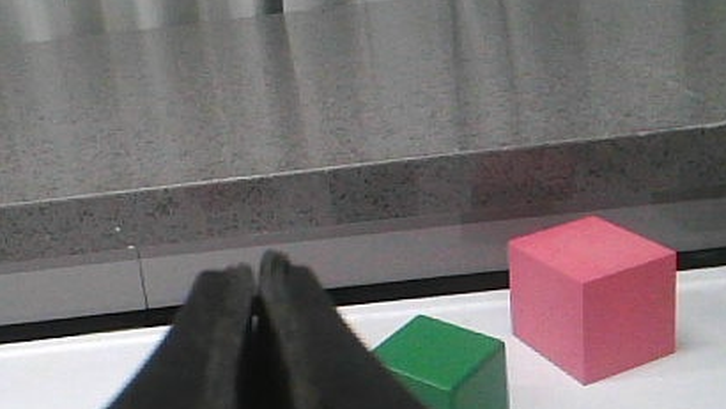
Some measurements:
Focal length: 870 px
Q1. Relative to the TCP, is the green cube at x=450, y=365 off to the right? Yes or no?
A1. yes

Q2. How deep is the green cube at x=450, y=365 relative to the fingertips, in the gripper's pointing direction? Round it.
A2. 24 centimeters

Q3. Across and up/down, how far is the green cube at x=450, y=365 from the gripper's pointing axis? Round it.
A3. right by 9 centimeters, then down by 17 centimeters

